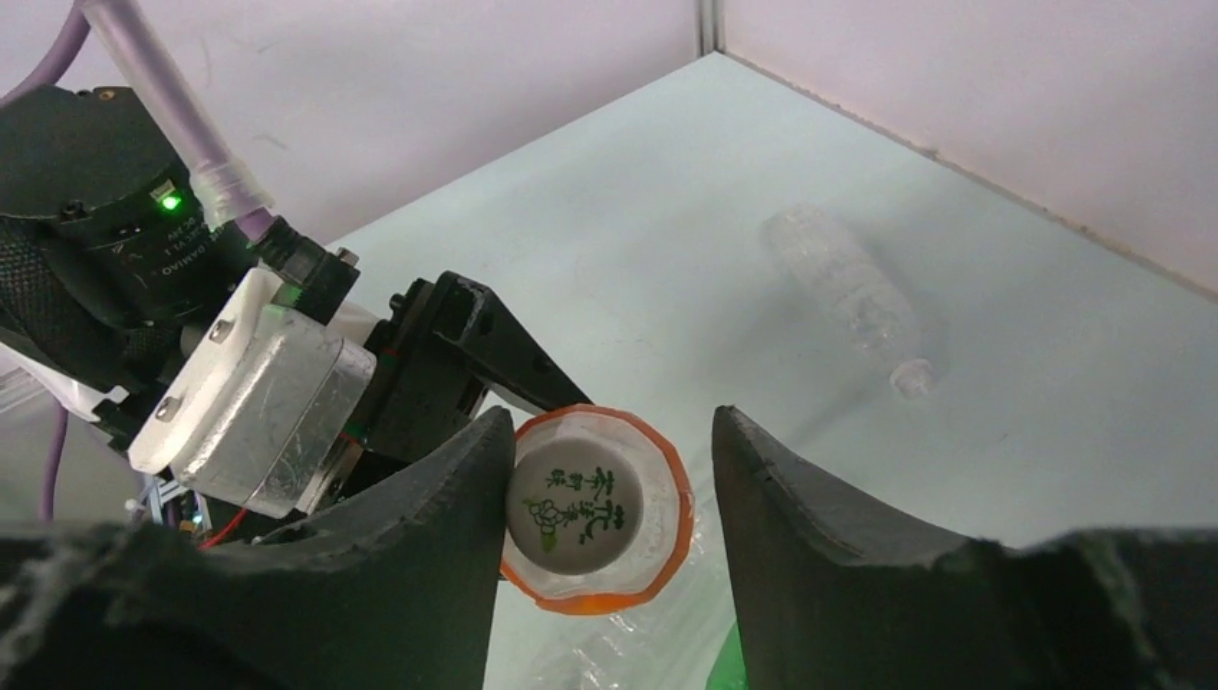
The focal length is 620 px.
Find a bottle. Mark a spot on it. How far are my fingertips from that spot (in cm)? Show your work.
Where the fingertips would meet: pixel (611, 420), depth ≈ 14.9 cm
Bottle: pixel (809, 243), depth ≈ 60.2 cm
Forward = object depth - fingertip depth = 60.2 - 14.9 = 45.3 cm
Right of the fingertips ≈ 19.1 cm
Down from the fingertips ≈ -11.7 cm
Total distance = sqrt(forward^2 + right^2 + down^2) = sqrt(45.3^2 + 19.1^2 + (-11.7)^2) = 50.5 cm
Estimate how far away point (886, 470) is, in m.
0.467
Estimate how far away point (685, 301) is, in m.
0.603
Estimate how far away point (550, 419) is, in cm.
18.2
